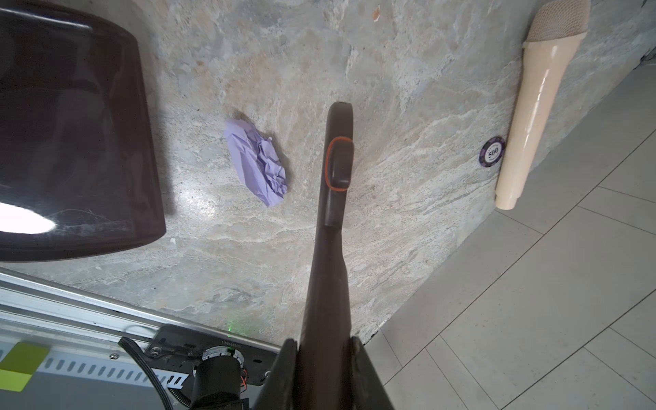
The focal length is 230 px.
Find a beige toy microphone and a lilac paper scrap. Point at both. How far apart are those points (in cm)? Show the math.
Beige toy microphone: at (557, 33), depth: about 23.6 cm
Lilac paper scrap: at (260, 171), depth: about 25.0 cm
Offset in the image plane: about 33.2 cm
Depth offset = 25.0 - 23.6 = 1.4 cm
Distance = sqrt(offset in the image plane^2 + depth offset^2) = sqrt(33.2^2 + 1.4^2) = 33.2 cm
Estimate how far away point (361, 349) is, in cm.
8.5
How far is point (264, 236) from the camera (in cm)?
29.4
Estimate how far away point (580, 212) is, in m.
0.363
